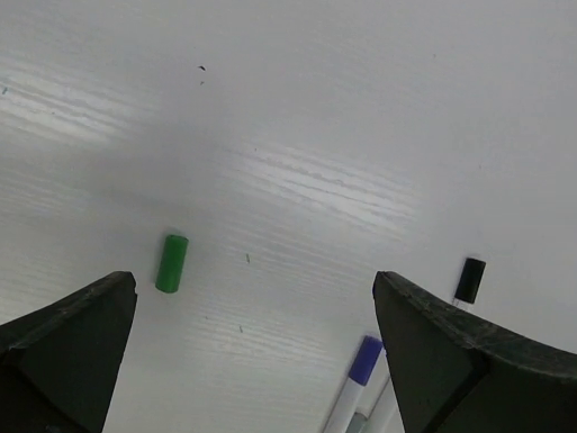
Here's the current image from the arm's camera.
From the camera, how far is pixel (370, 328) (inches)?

11.3

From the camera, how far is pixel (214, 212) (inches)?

9.6

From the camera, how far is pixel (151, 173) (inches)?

9.0

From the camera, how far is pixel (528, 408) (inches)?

2.4

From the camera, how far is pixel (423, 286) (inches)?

11.7

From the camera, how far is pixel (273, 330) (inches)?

10.5

